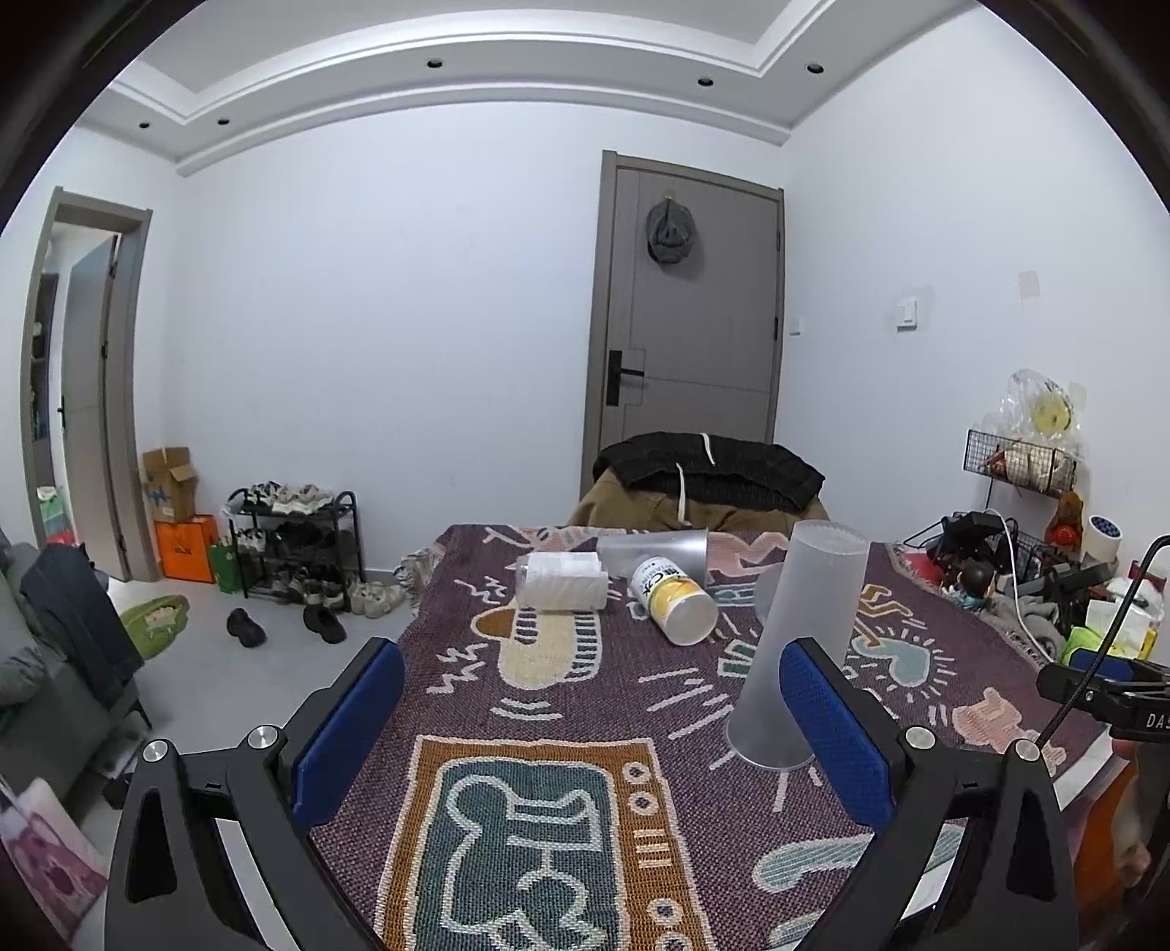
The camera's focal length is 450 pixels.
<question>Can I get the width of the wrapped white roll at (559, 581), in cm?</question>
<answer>7.0</answer>
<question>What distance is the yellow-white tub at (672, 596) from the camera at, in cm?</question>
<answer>46.0</answer>
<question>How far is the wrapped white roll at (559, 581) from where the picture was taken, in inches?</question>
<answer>19.7</answer>
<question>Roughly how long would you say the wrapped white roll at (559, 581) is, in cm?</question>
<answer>10.3</answer>
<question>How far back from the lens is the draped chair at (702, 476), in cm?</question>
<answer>93.6</answer>
